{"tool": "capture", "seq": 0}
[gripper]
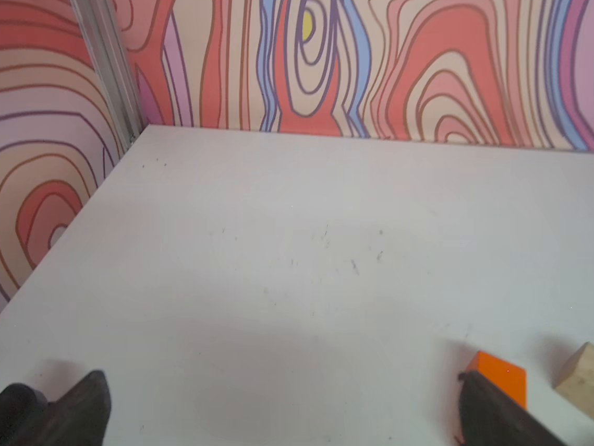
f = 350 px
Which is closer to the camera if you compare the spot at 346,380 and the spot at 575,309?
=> The spot at 346,380, it seems.
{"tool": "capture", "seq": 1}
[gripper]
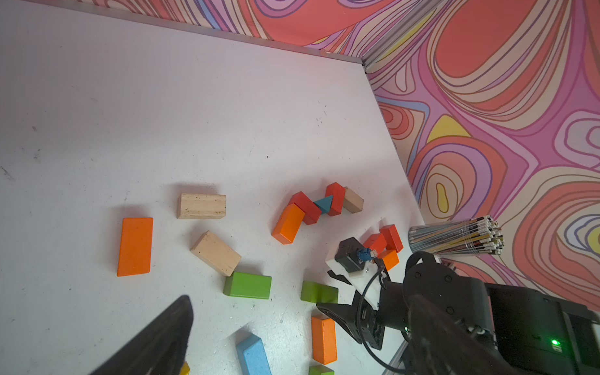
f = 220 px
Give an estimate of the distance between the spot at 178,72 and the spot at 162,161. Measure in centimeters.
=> I'd say 15.2 centimetres.
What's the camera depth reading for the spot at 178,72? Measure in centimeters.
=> About 35.7 centimetres from the camera.
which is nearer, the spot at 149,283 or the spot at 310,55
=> It looks like the spot at 149,283 is nearer.
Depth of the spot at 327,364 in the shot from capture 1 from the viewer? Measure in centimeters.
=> About 37.7 centimetres from the camera.
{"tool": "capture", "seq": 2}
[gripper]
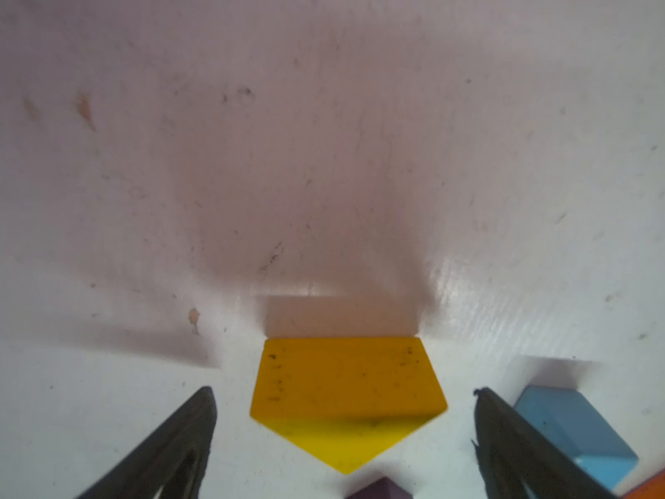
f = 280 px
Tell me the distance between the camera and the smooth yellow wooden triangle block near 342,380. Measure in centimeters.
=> Somewhere near 9.0 centimetres.
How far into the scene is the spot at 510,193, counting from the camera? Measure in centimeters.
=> The depth is 8.4 centimetres.
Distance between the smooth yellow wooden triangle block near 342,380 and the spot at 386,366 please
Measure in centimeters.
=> Somewhere around 1.6 centimetres.
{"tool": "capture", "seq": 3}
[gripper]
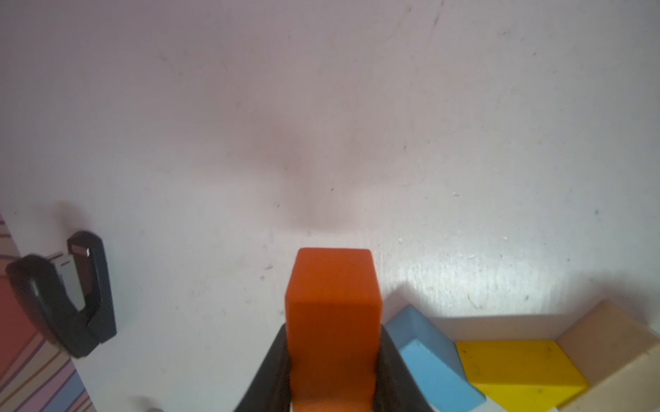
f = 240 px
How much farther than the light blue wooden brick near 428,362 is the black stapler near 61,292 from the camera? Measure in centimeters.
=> The gap is 5.0 centimetres.
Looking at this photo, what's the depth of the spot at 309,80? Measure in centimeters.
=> Approximately 14.0 centimetres.
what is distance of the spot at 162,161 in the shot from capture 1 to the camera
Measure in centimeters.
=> Close to 30.9 centimetres.
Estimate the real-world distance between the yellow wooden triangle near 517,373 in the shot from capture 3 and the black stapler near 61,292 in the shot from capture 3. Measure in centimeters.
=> I get 33.4 centimetres.
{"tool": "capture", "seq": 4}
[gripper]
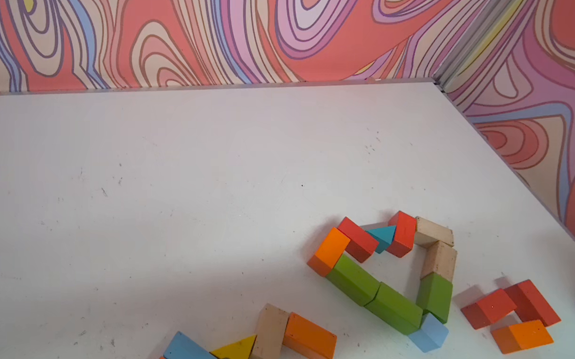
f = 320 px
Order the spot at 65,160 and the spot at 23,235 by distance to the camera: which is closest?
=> It's the spot at 23,235.
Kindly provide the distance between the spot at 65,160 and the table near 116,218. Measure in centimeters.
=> approx 12.6 centimetres
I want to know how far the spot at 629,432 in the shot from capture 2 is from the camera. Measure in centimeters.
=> I'd say 14.2 centimetres.
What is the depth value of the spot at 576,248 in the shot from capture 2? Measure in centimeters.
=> Estimated at 9.3 centimetres.
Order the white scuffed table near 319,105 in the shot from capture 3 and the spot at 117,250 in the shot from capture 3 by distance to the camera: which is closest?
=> The white scuffed table near 319,105 in the shot from capture 3 is closer to the camera.
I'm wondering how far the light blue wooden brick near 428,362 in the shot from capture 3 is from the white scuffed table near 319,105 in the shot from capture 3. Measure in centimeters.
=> Somewhere around 15.9 centimetres.
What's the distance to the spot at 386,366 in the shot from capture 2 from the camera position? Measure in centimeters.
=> 9.4 centimetres from the camera.
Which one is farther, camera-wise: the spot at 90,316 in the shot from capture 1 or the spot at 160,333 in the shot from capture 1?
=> That would be the spot at 90,316 in the shot from capture 1.
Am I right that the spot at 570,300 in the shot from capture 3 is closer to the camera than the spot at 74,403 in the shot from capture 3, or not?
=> Yes
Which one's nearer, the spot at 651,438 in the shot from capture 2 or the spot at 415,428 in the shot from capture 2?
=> The spot at 415,428 in the shot from capture 2 is closer to the camera.
